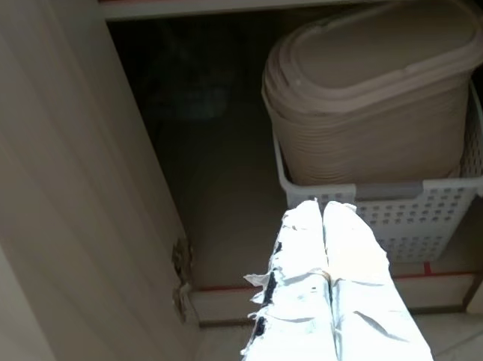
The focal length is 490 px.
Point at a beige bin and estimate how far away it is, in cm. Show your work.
Location: (368, 69)
Edge pixels: (265, 102), (467, 85)
Size in pixels = √((467 - 265)² + (102 - 85)²) = 203 px
Actual size ≈ 22.0 cm
Distance = focal length × actual size / size in pixels = 490 × 22.0 / 203 = 53.1 cm
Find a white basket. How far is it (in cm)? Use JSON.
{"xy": [411, 211], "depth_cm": 61.6}
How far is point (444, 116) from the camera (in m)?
0.547
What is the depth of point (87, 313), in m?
0.378
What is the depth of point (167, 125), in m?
0.933
